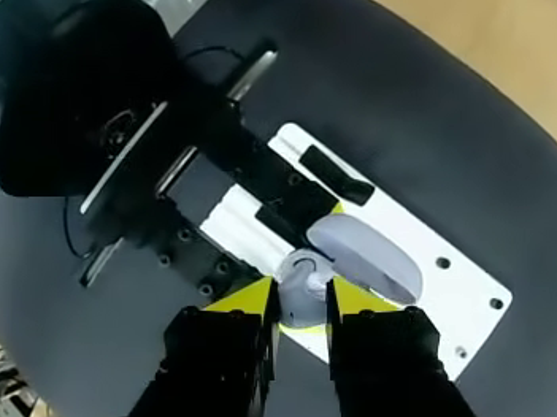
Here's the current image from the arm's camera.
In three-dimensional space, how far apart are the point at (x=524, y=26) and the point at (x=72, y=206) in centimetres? 169 cm.
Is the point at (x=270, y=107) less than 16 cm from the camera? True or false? False.
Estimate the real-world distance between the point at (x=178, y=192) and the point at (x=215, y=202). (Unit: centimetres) 4 cm.
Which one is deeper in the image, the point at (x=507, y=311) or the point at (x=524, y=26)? The point at (x=524, y=26).
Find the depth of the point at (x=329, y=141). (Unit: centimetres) 31 cm.
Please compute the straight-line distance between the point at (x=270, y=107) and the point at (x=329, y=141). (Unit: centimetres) 7 cm.
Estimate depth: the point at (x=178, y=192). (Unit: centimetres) 32 cm.
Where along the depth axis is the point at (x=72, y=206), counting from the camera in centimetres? 33 cm.
